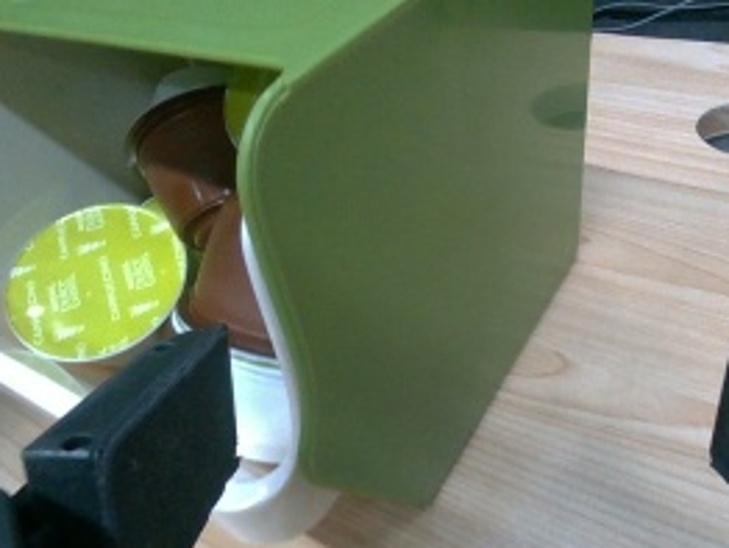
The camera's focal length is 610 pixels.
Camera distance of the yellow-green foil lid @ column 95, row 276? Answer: 7 in.
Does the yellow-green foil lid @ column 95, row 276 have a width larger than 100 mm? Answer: Nope.
